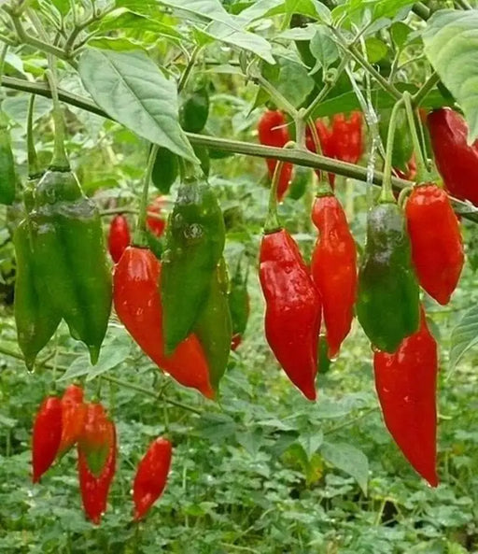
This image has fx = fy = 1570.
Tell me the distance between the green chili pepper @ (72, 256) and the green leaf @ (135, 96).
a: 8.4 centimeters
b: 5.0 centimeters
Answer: a: 8.4 centimeters
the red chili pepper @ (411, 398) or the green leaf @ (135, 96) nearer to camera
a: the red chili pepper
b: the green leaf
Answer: b: the green leaf
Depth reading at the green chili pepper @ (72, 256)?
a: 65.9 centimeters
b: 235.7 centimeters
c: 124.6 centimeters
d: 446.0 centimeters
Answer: a: 65.9 centimeters
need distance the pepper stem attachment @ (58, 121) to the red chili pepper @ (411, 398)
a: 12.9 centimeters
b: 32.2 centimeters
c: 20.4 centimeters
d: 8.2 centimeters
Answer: c: 20.4 centimeters
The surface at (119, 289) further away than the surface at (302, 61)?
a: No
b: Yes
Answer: a: No
